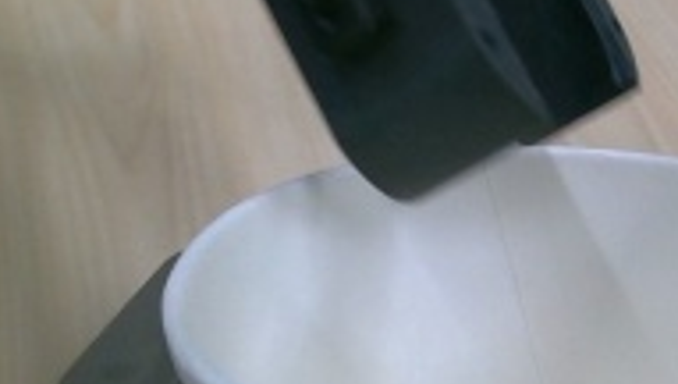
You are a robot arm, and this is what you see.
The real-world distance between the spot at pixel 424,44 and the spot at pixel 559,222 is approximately 1.7 inches.
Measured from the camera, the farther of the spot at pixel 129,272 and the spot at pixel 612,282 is the spot at pixel 129,272.
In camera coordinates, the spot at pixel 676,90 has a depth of 12.3 inches.
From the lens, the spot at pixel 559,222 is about 4.6 inches away.
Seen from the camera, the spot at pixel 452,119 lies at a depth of 3.5 inches.
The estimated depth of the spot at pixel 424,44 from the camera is 3.4 inches.
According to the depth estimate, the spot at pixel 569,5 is 4.9 inches from the camera.
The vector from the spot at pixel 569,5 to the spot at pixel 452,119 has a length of 1.9 inches.
